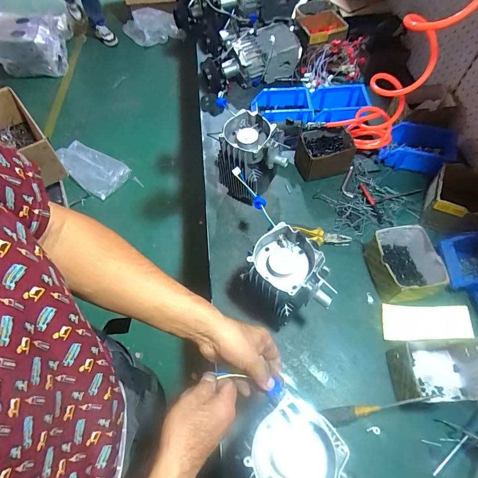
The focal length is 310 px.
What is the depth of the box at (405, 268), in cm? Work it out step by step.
Opposite edges: (388, 227), (415, 301)
True size ≈ 17.7 cm
Size in pixels = √((415 − 388)² + (301 − 227)²) = 79 px
Depth = focal length × true size / size in pixels = 310 × 17.7 / 79 = 69.5 cm
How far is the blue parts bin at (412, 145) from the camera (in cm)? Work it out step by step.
Opposite edges: (385, 147), (455, 159)
True size ≈ 19.9 cm
Size in pixels = √((455 − 385)² + (159 − 147)²) = 71 px
Depth = focal length × true size / size in pixels = 310 × 19.9 / 71 = 86.9 cm
